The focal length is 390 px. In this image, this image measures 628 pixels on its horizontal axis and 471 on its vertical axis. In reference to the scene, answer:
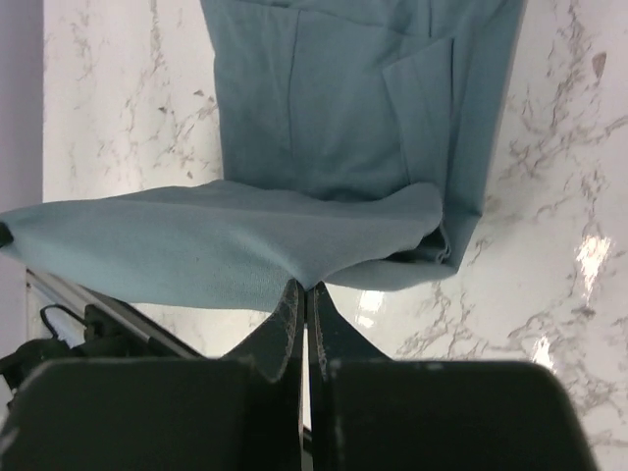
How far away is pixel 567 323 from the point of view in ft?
0.879

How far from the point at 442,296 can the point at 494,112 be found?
0.476ft

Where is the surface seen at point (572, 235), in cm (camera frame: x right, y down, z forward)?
(17.7, -0.1, 25.9)

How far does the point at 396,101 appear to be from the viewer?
0.974 feet

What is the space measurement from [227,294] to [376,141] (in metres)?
0.190

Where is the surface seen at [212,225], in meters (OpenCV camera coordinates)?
(-0.049, -0.006, 0.188)

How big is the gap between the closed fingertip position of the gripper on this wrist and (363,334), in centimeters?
22.4

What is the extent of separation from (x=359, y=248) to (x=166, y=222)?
0.350 feet

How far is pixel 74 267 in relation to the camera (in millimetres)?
233

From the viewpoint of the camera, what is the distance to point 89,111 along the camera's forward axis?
0.536 metres

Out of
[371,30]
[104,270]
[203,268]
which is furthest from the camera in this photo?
[371,30]

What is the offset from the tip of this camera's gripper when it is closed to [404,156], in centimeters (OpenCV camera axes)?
(7.3, -8.2, 14.6)

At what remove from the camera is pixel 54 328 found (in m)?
0.686

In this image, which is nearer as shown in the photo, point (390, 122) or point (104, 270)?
point (104, 270)

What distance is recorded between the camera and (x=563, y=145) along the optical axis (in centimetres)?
25.4

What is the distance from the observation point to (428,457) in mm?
29

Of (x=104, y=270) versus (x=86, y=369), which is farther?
(x=104, y=270)

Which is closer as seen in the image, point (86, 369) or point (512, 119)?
point (86, 369)

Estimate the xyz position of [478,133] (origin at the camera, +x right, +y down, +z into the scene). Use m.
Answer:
(0.118, -0.073, 0.272)

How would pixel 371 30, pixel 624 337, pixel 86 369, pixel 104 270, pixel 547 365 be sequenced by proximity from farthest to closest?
pixel 371 30
pixel 547 365
pixel 624 337
pixel 104 270
pixel 86 369

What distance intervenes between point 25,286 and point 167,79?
550 millimetres

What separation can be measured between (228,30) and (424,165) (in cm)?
23.7

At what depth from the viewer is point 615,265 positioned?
24.9cm

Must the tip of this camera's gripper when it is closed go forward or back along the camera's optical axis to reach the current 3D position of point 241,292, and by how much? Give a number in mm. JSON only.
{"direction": "forward", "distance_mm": 25}

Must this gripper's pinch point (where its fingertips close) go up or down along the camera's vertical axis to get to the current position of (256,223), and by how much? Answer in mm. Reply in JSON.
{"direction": "up", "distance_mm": 27}

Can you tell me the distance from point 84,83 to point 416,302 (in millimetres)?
530

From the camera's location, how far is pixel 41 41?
57.9 cm
